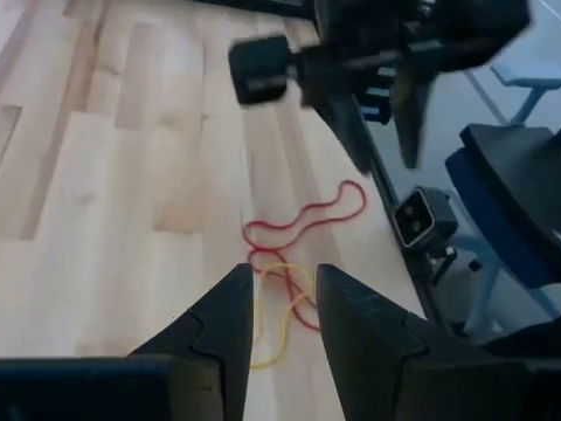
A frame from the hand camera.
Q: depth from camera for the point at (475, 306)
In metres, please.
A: 1.339
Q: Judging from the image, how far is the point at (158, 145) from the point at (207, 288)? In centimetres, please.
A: 16.1
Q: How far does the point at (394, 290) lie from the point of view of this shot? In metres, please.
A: 0.338
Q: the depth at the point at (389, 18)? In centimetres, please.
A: 24.2
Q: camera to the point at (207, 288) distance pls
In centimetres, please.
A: 29.2
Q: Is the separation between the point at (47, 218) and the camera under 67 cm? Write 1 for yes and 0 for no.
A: 1
